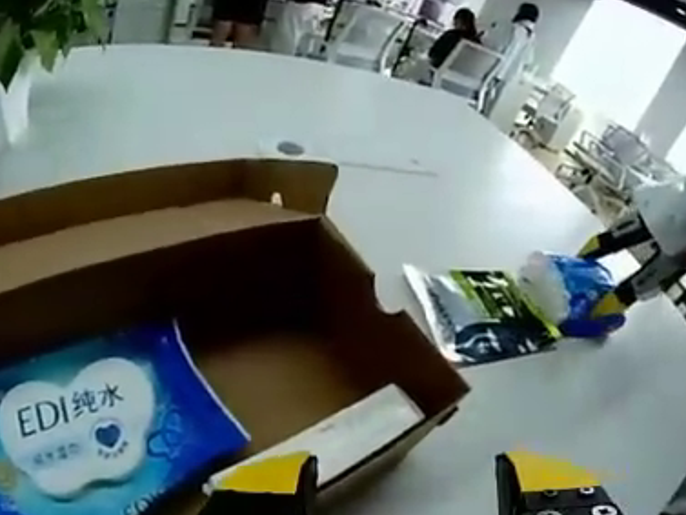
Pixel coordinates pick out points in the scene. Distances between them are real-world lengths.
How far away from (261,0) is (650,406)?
2928mm

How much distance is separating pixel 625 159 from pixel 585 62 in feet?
6.156

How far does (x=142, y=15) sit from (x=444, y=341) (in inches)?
123.27

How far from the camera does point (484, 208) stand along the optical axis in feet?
1.855

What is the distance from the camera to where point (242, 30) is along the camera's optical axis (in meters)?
2.364

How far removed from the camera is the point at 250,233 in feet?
0.786

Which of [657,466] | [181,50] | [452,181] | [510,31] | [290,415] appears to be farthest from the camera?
[510,31]

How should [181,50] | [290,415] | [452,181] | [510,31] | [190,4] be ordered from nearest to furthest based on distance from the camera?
[290,415] < [452,181] < [181,50] < [190,4] < [510,31]

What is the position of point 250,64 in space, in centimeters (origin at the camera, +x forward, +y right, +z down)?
(80.6, -23.2, -44.9)

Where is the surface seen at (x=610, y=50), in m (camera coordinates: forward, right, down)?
(3.746, 3.449, -2.987)

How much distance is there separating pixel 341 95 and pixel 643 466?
0.831 m

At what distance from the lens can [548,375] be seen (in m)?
0.330

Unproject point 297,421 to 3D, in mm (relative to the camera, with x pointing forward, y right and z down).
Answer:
(236, -33, 106)

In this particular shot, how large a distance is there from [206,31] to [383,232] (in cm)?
282.2

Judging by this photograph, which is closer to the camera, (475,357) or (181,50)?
(475,357)

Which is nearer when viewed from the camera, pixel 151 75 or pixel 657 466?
pixel 657 466

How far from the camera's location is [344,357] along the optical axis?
10.45 inches

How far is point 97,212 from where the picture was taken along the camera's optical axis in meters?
0.294

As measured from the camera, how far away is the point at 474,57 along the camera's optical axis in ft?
8.539

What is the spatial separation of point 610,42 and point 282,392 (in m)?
5.883

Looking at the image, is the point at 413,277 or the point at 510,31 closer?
the point at 413,277

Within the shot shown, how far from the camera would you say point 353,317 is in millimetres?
250

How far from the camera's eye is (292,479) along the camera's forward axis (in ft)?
0.289
